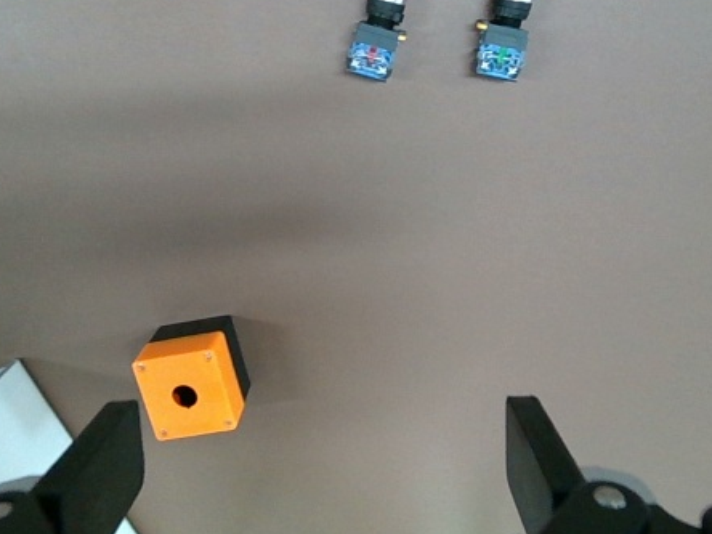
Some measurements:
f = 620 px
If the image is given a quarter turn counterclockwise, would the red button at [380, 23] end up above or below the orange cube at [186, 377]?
above
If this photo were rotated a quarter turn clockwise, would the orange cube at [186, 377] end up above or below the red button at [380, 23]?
above
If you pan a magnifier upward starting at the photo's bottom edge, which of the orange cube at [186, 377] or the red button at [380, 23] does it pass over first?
the orange cube
